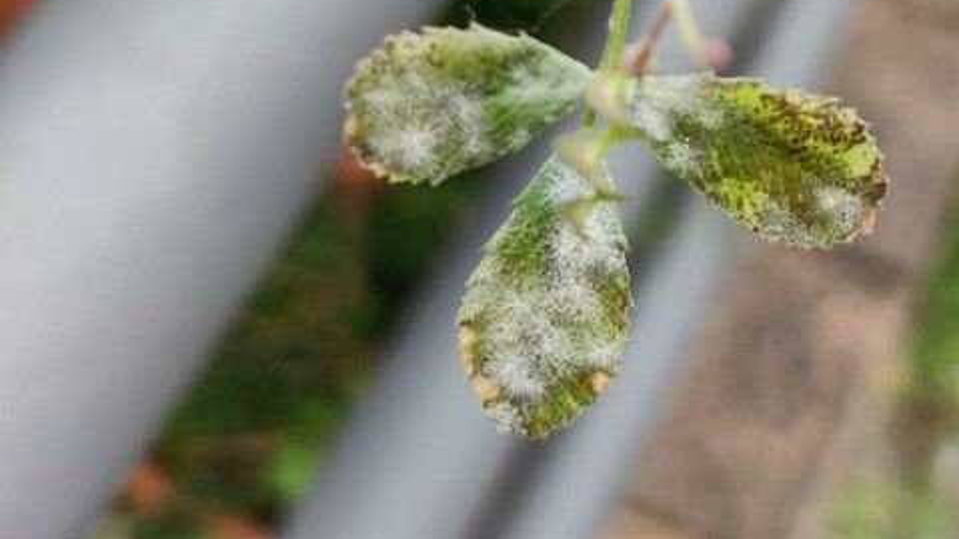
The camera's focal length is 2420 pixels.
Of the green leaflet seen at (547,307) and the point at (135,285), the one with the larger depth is the point at (135,285).
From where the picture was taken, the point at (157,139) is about 15.9 centimeters away.
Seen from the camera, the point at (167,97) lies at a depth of 16.1 centimeters.
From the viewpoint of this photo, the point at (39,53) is 16.2 centimeters away.
